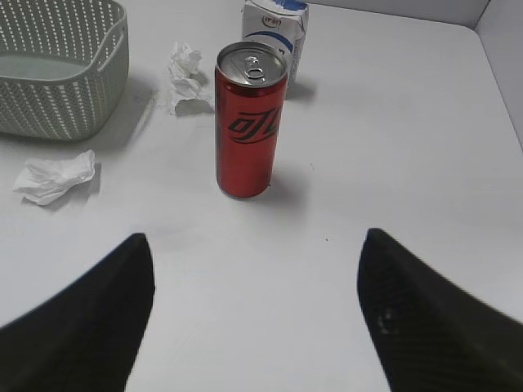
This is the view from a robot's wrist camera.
the cola seen at (249, 122) forward distance from tips along the tool axis:
20 cm
